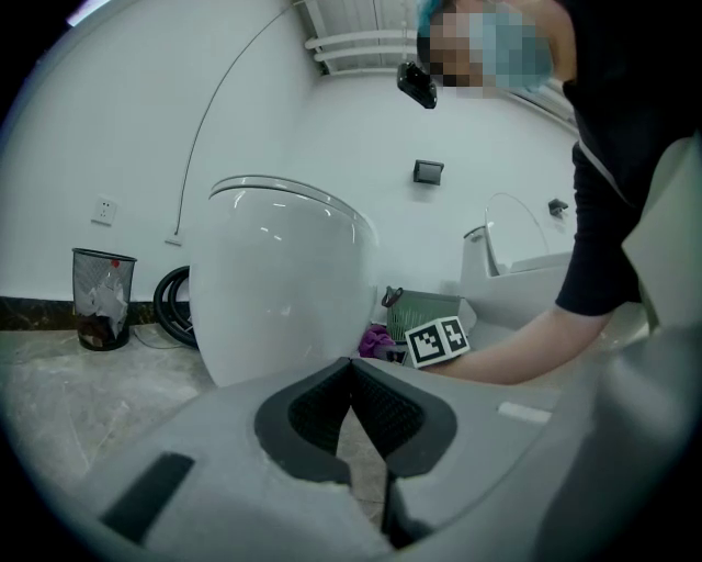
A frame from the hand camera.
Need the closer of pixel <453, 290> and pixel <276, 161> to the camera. Pixel <453, 290>
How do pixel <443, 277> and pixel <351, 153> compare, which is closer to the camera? Pixel <443, 277>
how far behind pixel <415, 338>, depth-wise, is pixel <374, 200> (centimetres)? 72.3cm
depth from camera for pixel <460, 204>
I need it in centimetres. 87.8cm
